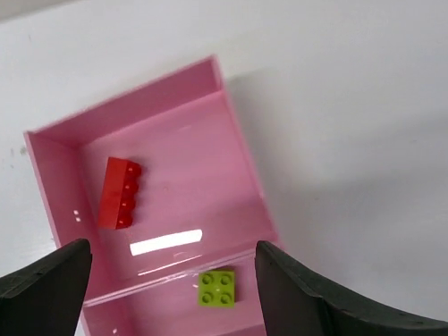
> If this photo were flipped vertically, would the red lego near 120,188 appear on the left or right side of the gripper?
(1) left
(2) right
1
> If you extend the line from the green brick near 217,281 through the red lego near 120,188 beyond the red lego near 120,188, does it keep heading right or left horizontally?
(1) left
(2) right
1
